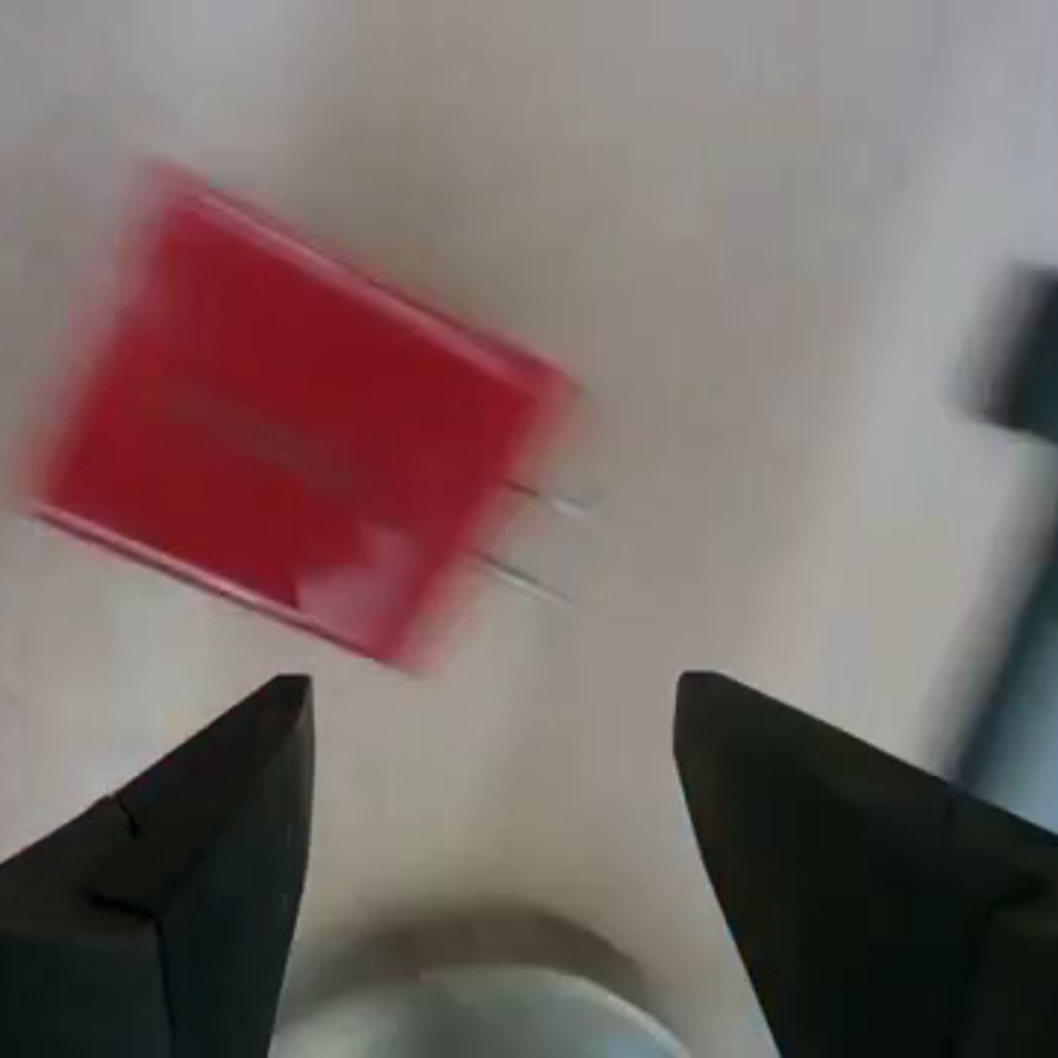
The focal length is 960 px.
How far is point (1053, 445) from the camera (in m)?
0.172
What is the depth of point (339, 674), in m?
0.162
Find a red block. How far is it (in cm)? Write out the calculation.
Position in the image: (295, 412)
Opposite edges: (256, 610), (398, 290)
Span in the image = √((398 − 256)² + (610 − 290)²) = 350 px
Actual span ≈ 4.5 cm
Depth = focal length × actual span / span in the image = 960 × 4.5 / 350 = 12.3 cm
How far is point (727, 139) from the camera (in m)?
0.142
